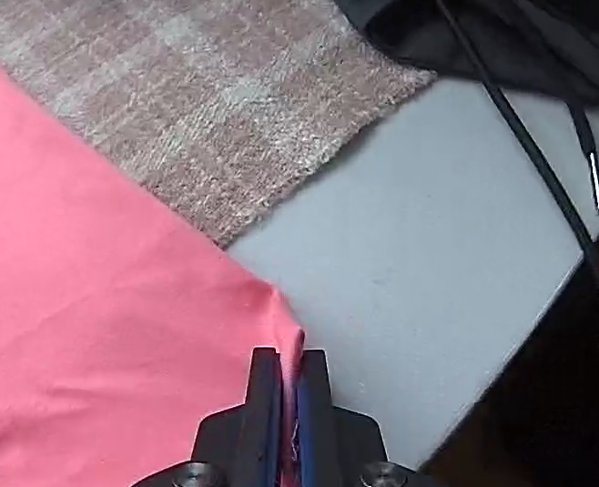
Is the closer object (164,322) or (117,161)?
(164,322)

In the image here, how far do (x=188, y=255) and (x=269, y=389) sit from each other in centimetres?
4.5

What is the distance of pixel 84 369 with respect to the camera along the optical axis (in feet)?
0.401

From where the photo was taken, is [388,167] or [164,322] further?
[388,167]

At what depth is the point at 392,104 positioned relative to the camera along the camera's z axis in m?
0.164

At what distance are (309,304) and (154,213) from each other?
0.046m

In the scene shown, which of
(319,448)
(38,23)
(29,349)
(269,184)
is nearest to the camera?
(319,448)

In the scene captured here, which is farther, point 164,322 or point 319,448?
point 164,322

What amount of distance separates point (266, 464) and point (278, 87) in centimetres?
11.7

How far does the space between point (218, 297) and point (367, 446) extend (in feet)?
0.187

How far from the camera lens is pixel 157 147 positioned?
156mm

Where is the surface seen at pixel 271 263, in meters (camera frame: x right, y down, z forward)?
(-0.007, 0.005, 0.142)

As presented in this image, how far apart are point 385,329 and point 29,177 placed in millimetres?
105

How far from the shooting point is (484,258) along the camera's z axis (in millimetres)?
144

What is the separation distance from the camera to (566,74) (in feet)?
0.542

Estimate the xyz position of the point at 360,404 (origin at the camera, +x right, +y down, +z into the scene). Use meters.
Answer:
(0.014, 0.038, 0.128)

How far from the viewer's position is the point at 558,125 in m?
0.164

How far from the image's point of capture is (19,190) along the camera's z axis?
143 millimetres

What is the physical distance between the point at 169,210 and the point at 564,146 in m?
0.120

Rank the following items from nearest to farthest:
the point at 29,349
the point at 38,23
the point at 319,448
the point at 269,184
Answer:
the point at 319,448 → the point at 29,349 → the point at 269,184 → the point at 38,23

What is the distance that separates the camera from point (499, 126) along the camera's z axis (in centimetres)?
16.2

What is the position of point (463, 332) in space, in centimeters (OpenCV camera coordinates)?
(4.1, 2.3, 13.6)

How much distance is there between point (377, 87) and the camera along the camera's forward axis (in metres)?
0.167
